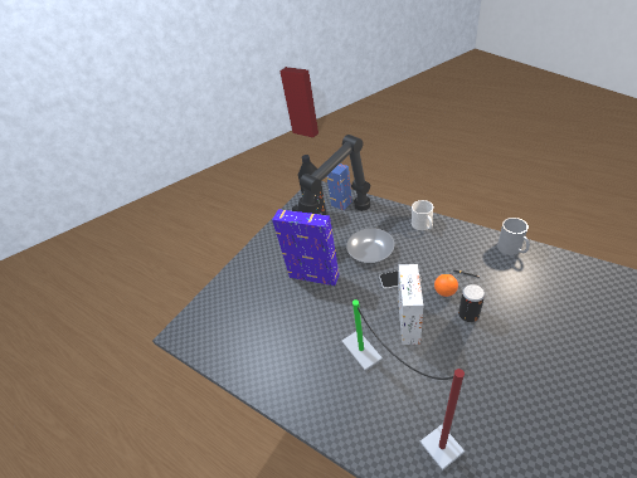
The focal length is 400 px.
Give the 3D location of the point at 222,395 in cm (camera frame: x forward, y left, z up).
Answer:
(224.7, 54.4, -88.4)

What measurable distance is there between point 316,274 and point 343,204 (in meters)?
0.415

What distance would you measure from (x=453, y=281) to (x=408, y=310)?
28.9 cm

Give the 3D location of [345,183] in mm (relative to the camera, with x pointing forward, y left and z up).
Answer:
(1710, -113, 236)

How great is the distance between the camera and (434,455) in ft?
3.370

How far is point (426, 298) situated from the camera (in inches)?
54.84

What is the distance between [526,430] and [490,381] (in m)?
0.150

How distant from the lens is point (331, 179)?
5.563ft

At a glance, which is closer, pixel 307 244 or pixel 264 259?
pixel 307 244

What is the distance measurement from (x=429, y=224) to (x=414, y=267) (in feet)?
1.456

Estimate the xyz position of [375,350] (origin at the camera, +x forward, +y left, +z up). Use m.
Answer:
(1.265, -0.180, -0.352)

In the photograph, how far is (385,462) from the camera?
3.431 feet

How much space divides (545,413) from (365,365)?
50.0 centimetres

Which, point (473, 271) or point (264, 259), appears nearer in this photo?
point (473, 271)

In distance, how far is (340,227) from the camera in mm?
1710

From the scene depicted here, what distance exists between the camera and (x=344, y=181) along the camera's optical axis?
1.698 meters

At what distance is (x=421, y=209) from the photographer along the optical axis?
5.426 feet

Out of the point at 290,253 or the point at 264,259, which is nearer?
the point at 290,253

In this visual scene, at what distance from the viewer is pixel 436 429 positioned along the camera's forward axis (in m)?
1.072

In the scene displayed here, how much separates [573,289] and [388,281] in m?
0.605

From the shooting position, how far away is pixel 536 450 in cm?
101.6
